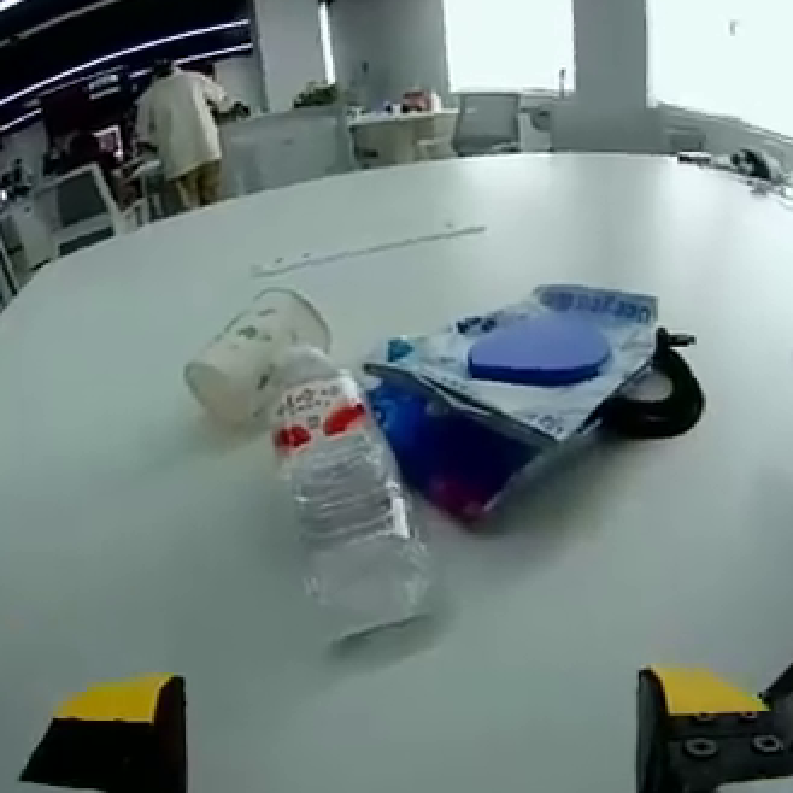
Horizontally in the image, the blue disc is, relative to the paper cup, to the right.
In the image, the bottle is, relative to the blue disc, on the left.
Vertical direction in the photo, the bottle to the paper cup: up.
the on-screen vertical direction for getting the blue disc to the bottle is down
